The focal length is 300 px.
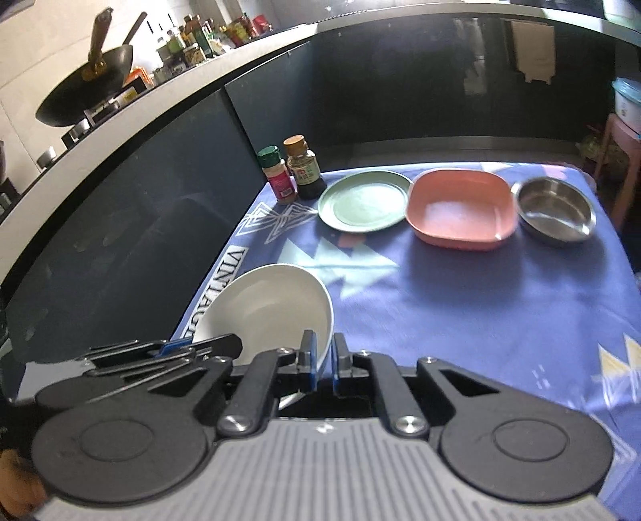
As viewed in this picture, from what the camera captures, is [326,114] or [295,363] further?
[326,114]

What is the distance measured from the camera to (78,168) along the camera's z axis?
0.964ft

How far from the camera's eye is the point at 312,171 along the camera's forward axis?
0.451m

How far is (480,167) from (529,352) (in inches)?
11.73

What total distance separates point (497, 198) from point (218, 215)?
0.538 m

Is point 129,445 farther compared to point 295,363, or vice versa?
point 295,363

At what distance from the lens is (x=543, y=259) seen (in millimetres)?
271

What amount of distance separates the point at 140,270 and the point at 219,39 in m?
1.208

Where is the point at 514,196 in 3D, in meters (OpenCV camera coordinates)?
(0.236, -0.087, 0.305)

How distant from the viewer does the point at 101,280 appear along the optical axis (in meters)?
0.370

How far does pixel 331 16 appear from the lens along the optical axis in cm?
122.3

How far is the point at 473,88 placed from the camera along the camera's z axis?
3.384 ft

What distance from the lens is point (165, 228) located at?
488mm

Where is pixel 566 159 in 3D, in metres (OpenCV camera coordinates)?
(1.194, -0.526, 1.021)

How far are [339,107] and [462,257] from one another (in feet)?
4.052

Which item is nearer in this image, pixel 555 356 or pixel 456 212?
pixel 555 356

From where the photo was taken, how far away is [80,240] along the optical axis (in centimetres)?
33.0
